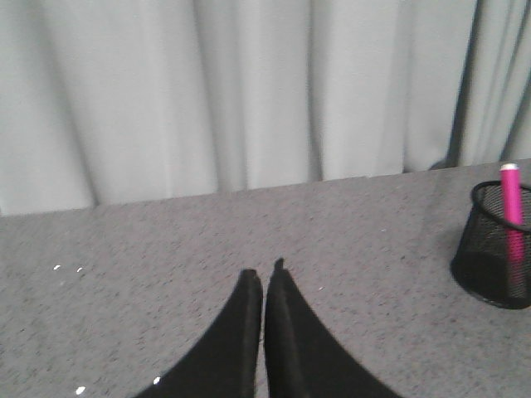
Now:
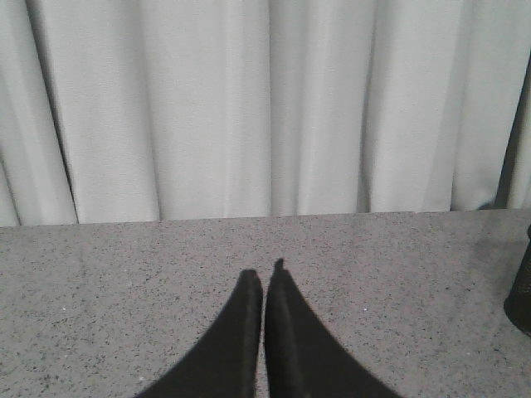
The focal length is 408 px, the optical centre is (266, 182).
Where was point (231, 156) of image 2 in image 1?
[170, 130]
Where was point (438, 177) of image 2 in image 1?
[391, 139]
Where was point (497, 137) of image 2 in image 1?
[448, 94]
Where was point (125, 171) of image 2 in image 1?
[47, 153]
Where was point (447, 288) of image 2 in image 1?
[402, 257]
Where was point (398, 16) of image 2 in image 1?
out of view
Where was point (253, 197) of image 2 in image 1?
[198, 173]
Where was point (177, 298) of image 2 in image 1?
[117, 294]
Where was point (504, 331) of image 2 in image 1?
[459, 299]
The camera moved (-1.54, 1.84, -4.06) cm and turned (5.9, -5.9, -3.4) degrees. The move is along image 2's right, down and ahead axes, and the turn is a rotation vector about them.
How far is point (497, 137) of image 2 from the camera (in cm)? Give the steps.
Match in image 1: (448, 94)
Lens distortion: small
Without the rotation = (448, 94) rotated by (-5.9, 5.9, 3.4) degrees = (502, 146)
Parallax in y = 146 − 137 = 9 px, too small to triangulate
Depth by eye ≈ 63.5 cm
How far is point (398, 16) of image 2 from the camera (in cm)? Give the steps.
Match in image 1: out of view, so can't triangulate
Depth by eye ≈ 51.1 cm
